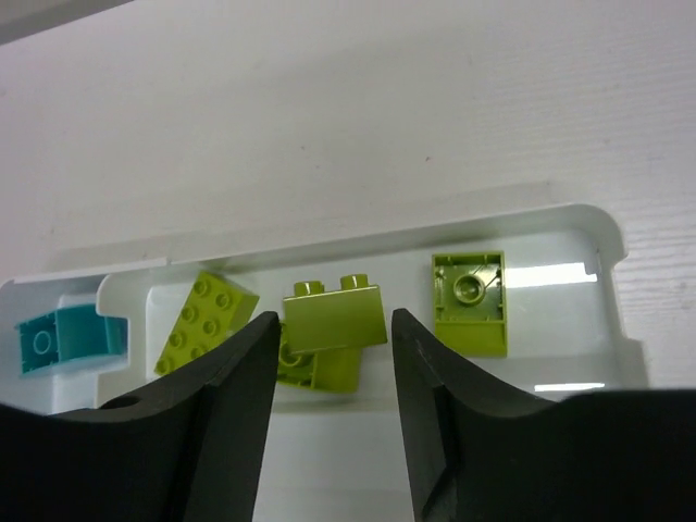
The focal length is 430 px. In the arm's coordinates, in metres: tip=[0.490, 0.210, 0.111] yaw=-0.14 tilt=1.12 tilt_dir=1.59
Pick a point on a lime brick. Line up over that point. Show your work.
Lime brick: pixel (333, 309)
Where the gripper would land: (343, 321)
Error right in the picture: about -0.003 m
Error up in the picture: about 0.005 m
Picture right, in the arm's axes = (cos(yaw), sin(yaw)) = (cos(-0.14), sin(-0.14)) = (0.990, -0.140)
Picture up, in the arm's axes = (-sin(yaw), cos(yaw)) = (0.140, 0.990)
Move = error right * picture right + error up * picture up = -0.003 * (0.990, -0.140) + 0.005 * (0.140, 0.990) = (-0.002, 0.005) m
New position = tip + move = (0.490, 0.210) + (-0.002, 0.005) = (0.488, 0.215) m
Distance to move = sqrt((-0.002)^2 + 0.005^2) = 0.005 m
Lined up before the move (within 0.02 m)? 0.005 < 0.02, so yes
